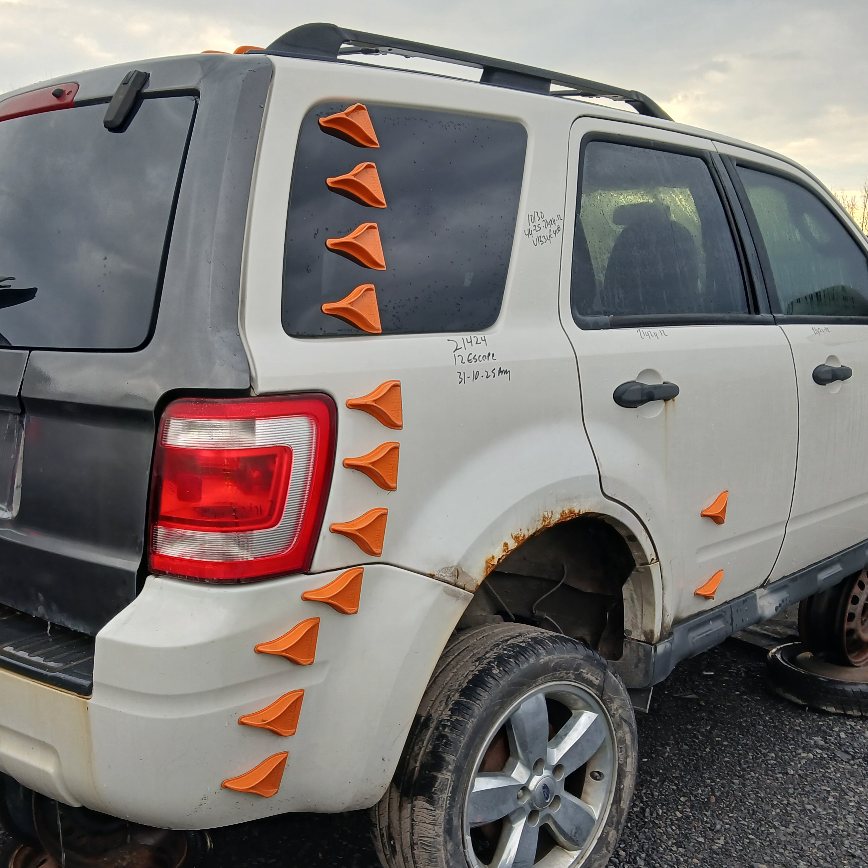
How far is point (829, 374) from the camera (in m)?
2.62
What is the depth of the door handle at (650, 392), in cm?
211.4
